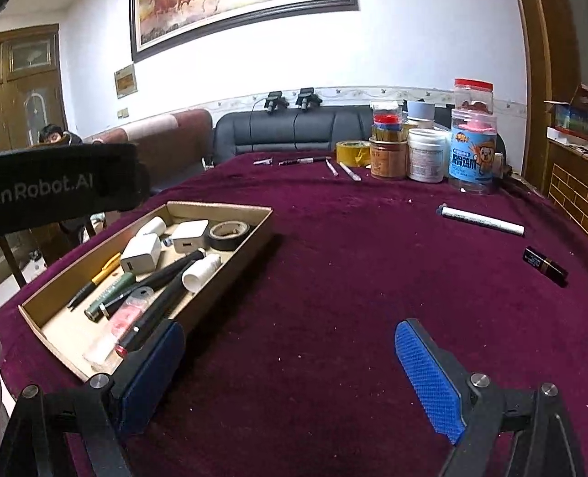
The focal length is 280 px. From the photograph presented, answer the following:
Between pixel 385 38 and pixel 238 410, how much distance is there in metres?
1.921

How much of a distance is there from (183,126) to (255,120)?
18.74 inches

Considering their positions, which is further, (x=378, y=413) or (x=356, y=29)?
(x=356, y=29)

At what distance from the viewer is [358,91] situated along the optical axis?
5.232 ft

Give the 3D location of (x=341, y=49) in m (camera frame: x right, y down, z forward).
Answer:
(0.308, -1.206, 1.480)

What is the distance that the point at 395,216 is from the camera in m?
0.414

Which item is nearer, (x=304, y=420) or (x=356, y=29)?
(x=304, y=420)

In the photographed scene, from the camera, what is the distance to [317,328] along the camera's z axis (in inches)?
9.23

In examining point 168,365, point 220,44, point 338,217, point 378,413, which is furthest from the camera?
point 220,44

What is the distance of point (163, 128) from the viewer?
147.9cm

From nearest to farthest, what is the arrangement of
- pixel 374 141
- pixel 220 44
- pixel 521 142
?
1. pixel 374 141
2. pixel 521 142
3. pixel 220 44

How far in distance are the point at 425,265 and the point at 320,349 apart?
16.5 cm

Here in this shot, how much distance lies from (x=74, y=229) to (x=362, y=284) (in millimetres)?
1889

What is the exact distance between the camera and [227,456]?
0.136 metres

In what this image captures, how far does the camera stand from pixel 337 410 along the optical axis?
16.3cm

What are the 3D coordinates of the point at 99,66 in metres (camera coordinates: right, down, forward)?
(-1.966, -1.767, 1.947)

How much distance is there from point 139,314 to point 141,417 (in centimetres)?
20.0

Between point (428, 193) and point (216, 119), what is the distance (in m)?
1.866

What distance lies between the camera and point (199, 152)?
1.828 metres

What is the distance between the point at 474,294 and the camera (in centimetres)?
24.4

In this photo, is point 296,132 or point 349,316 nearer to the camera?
point 349,316

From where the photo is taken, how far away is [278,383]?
0.616 feet

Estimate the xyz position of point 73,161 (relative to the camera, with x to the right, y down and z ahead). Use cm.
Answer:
(-6.1, -2.2, 5.8)
